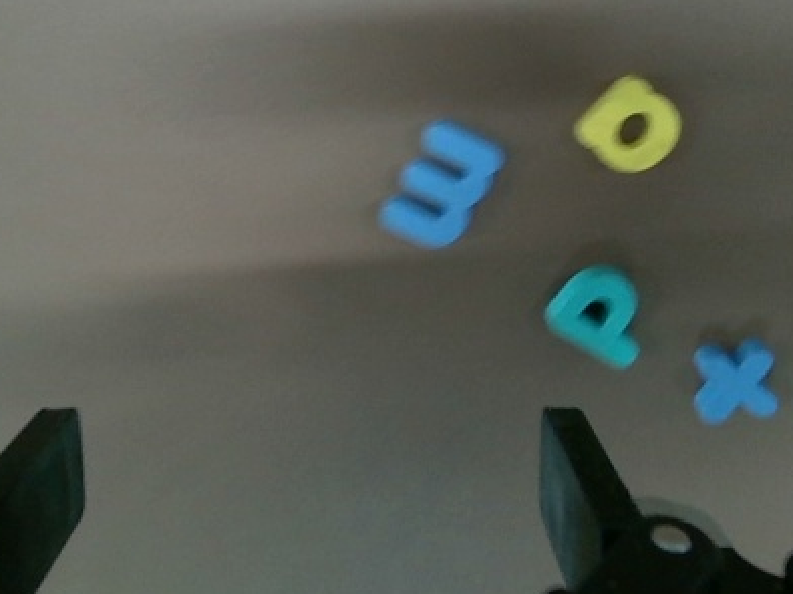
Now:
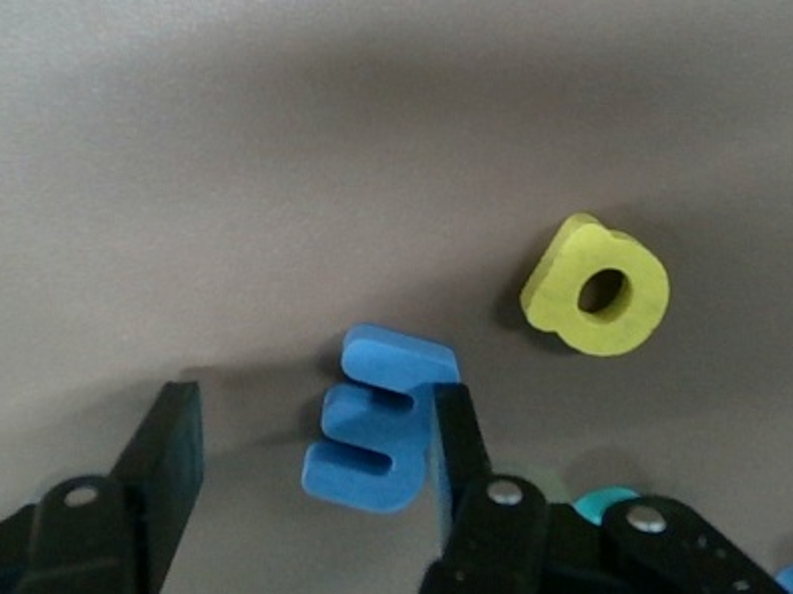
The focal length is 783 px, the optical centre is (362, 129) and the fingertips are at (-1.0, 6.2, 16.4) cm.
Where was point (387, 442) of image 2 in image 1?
[443, 200]
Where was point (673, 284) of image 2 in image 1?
[682, 131]
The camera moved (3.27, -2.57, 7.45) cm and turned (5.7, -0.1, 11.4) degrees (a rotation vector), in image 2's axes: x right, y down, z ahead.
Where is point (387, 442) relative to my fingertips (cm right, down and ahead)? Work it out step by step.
Match in image 1: (443, 200)
Lens distortion: small
Without the rotation = (443, 200) rotated by (-5.7, 0.1, -11.4) degrees = (466, 261)
Shift in y = 261 - 442 = -181 px
Pixels from centre = 261 - 129 = 132 px
Depth = (focal length * move down - pixels from centre * move ahead) / shift = (783 * (-2.57) - 132 * 7.45) / (-181) = (-2012.31 - 983.4) / (-181) = -2995.71 / (-181) = 16.6 cm
Right of the camera = (x - centre x) * depth / focal length = (387 - 362) * 16.6 / 783 = 0.5 cm
Down from the camera = (y - centre y) * depth / focal length = (442 - 129) * 16.6 / 783 = 6.6 cm
From the fingertips = (right, down, depth) - fingertips = (0.5, 6.6, 16.6) - (-1.0, 6.2, 16.4) = (1.5, 0.4, 0.2) cm
Would closing now pinch that exact spot? yes
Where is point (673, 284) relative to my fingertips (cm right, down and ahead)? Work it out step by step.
Match in image 1: (682, 131)
Lens distortion: small
Without the rotation = (682, 131) rotated by (-5.7, 0.1, -11.4) degrees = (686, 145)
Shift in y = 145 - 284 = -139 px
Pixels from centre = 145 - 129 = 16 px
Depth = (focal length * move down - pixels from centre * move ahead) / shift = (783 * (-2.57) - 16 * 7.45) / (-139) = (-2012.31 - 119.2) / (-139) = -2131.51 / (-139) = 15.3 cm
Right of the camera = (x - centre x) * depth / focal length = (673 - 362) * 15.3 / 783 = 6.1 cm
Down from the camera = (y - centre y) * depth / focal length = (284 - 129) * 15.3 / 783 = 3.0 cm
From the fingertips = (right, down, depth) - fingertips = (6.1, 3.0, 15.3) - (-1.0, 6.2, 16.4) = (7.1, -3.2, -1.1) cm
Would closing now pinch that exact spot? no
